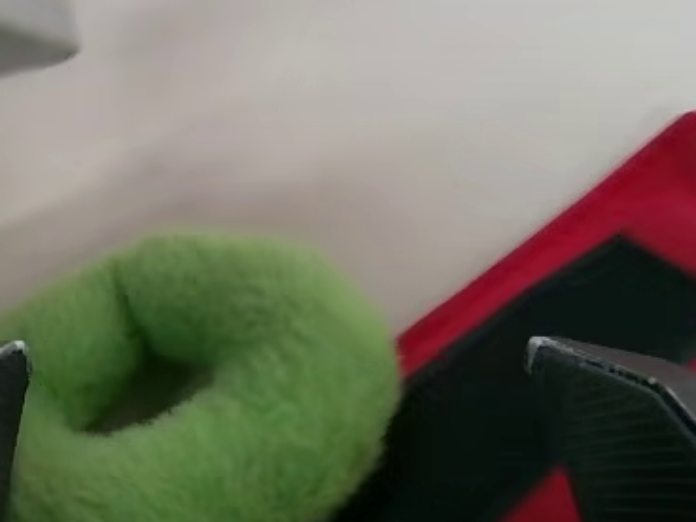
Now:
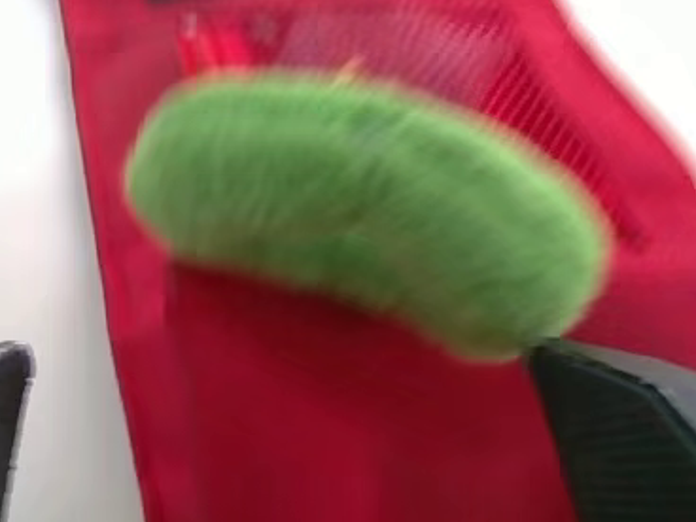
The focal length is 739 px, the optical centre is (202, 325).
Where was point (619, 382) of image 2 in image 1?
on the gripper
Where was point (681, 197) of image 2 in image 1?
out of view
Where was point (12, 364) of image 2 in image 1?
on the gripper
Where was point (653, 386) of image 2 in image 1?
on the gripper
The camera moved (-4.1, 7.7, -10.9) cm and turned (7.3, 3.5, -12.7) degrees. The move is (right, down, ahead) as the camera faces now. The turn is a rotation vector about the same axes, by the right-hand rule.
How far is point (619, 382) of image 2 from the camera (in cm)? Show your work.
In image 1: it moves with the camera, so can't triangulate
Estimated depth ≈ 7.8 cm
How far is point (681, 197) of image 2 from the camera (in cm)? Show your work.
In image 1: out of view, so can't triangulate
Estimated depth ≈ 21.6 cm
